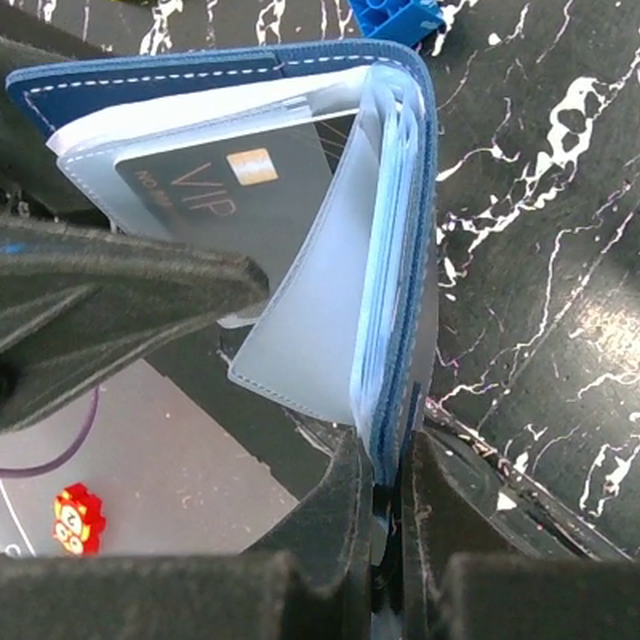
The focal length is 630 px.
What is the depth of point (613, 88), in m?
0.311
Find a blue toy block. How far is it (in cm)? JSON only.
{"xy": [394, 5], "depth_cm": 32.0}
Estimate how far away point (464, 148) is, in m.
0.354
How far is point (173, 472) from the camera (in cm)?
54.3
